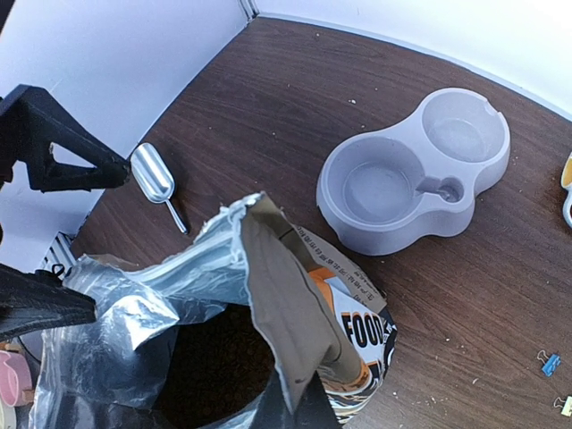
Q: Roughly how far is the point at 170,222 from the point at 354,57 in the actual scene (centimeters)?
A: It's about 44.3 cm.
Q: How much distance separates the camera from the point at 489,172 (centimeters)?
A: The depth is 33.1 cm.
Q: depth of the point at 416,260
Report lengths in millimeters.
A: Roughly 356 mm.
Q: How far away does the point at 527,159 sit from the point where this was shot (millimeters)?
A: Close to 356 mm.
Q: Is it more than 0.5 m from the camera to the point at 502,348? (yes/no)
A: no
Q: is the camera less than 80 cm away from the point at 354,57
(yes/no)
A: yes
